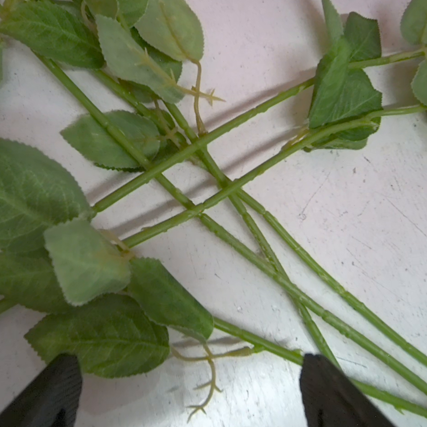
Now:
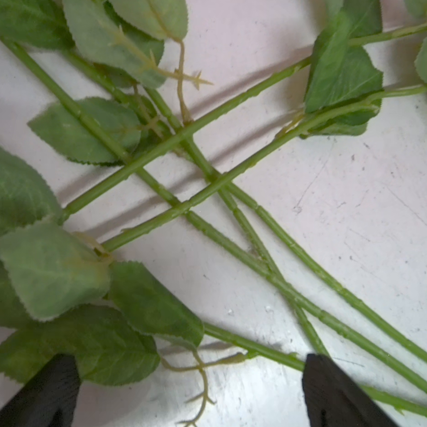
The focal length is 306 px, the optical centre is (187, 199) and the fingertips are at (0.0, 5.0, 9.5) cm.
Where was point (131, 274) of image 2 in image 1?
[149, 269]
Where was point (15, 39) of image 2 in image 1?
[54, 59]
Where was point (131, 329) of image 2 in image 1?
[147, 319]
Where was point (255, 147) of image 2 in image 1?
[263, 158]
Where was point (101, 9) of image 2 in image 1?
[129, 34]
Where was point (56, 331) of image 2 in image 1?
[82, 316]
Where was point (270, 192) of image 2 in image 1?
[277, 199]
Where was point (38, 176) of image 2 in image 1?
[72, 178]
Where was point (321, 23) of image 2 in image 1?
[323, 48]
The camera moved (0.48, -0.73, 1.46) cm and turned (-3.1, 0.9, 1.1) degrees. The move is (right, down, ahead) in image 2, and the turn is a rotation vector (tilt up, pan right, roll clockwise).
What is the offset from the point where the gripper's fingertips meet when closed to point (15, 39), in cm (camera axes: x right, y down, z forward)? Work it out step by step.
In image 1: (54, 59)
Lens distortion: small
With the camera's turn undone = (54, 59) rotated by (3.1, -0.9, -1.1) degrees = (42, 40)
Shift in x = 42 - 15 = 27 px
Pixels from centre = 42 - 187 = -145 px
Depth = (focal length · move right - pixels from centre · move ahead) / shift = (306 · 0.48 - (-145) · 1.46) / 27 = (146.88 - (-211.7)) / 27 = 358.58 / 27 = 13.3 cm
Right of the camera ≈ -7.5 cm
Down from the camera ≈ -6.5 cm
Offset = (right, down, depth) - fingertips = (-7.5, -6.5, 13.3) - (0.0, 5.0, 9.5) = (-7.5, -11.5, 3.8) cm
If I closed now, would that point be between the fingertips? no
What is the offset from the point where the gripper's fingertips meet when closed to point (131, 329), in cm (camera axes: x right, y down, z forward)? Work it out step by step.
In image 1: (147, 319)
Lens distortion: small
With the camera's turn undone = (147, 319) rotated by (3.1, -0.9, -1.1) degrees = (145, 301)
Shift in y = 301 - 329 = -28 px
Pixels from centre = 301 - 199 = 102 px
Depth = (focal length · move down - pixels from centre · move ahead) / shift = (306 · (-0.73) - 102 · 1.46) / (-28) = (-223.38 - 148.92) / (-28) = -372.3 / (-28) = 13.3 cm
Right of the camera ≈ -2.5 cm
Down from the camera ≈ 5.3 cm
Offset = (right, down, depth) - fingertips = (-2.5, 5.3, 13.3) - (0.0, 5.0, 9.5) = (-2.5, 0.3, 3.8) cm
If I closed now, would that point be between the fingertips? no
